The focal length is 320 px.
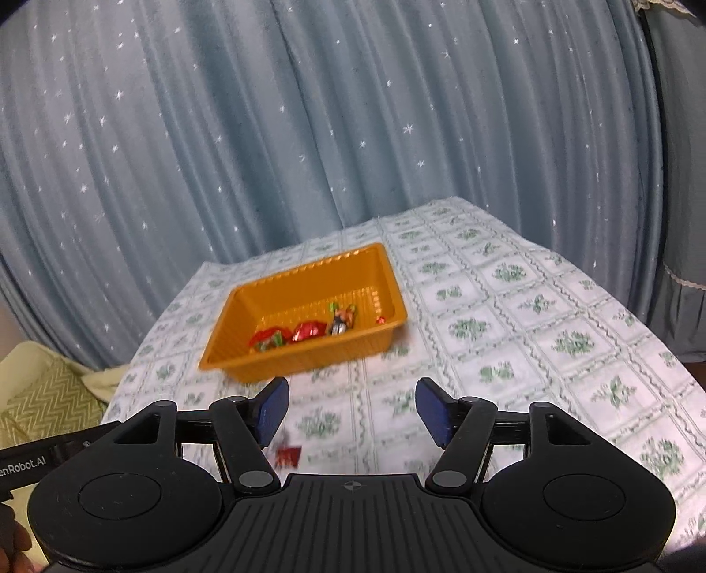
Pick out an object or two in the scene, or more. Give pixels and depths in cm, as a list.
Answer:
- small red wrapper (288, 455): 31.6 cm

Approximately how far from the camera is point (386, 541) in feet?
0.136

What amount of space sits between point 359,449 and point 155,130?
94.8 cm

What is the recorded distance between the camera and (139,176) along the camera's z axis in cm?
77.3

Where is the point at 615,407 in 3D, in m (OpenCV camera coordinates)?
(0.250, 0.098, 0.228)

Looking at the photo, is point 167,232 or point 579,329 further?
point 167,232

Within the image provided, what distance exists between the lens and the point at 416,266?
1.877 ft

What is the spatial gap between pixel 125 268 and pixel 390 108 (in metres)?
0.936

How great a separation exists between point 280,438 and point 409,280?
1.067 ft

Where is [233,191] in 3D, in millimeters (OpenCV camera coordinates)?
(-338, -320, 856)

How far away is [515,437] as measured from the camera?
80 mm

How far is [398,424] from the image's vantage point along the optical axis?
315mm

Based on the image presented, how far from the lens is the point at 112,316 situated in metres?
1.025

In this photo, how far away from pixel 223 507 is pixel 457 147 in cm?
98.4

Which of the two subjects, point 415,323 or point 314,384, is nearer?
point 314,384

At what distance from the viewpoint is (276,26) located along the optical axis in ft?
1.961

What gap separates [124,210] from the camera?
2.687ft

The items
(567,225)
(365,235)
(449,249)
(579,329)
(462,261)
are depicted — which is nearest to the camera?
(579,329)
